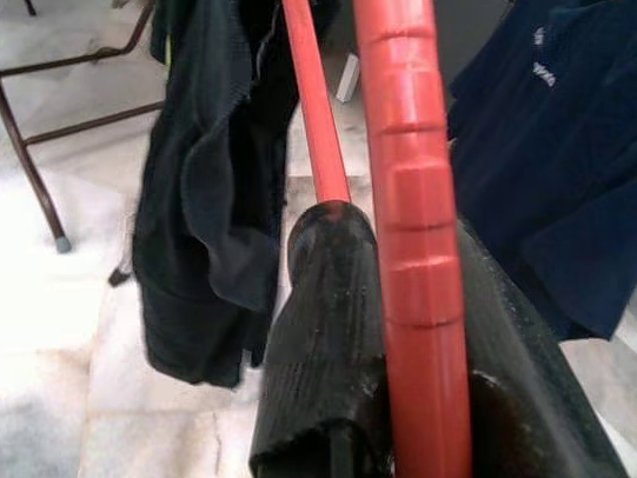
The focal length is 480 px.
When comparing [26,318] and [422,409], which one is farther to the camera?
[26,318]

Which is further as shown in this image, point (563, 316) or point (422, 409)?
point (563, 316)

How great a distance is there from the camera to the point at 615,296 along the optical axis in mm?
464

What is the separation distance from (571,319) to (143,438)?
64.3cm

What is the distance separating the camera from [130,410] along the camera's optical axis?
2.542ft

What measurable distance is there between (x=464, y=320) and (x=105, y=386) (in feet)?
2.792

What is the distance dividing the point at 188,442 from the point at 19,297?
407 mm

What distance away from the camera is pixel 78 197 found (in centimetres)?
103.6

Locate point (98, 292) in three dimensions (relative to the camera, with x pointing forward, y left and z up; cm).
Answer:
(89.5, 42.0, -10.2)

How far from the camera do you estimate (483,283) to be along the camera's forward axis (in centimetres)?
6.6

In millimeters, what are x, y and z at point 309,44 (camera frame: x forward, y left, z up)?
(136, 3, 57)

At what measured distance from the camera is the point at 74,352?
31.88 inches

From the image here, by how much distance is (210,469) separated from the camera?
29.65 inches

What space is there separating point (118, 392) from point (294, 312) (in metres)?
0.832

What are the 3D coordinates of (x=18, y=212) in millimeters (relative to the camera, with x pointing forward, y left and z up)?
(962, 625, 55)

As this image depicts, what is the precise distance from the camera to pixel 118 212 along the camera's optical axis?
1037 mm

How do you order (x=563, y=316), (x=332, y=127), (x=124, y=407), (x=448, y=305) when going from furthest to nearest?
1. (x=124, y=407)
2. (x=563, y=316)
3. (x=332, y=127)
4. (x=448, y=305)

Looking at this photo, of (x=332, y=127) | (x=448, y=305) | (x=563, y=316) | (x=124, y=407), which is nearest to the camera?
(x=448, y=305)

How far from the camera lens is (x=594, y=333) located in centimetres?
49.5

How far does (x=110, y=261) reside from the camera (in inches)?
37.16

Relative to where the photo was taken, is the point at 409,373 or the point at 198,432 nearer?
the point at 409,373

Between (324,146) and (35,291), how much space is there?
3.018ft

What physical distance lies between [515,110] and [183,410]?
2.249 ft
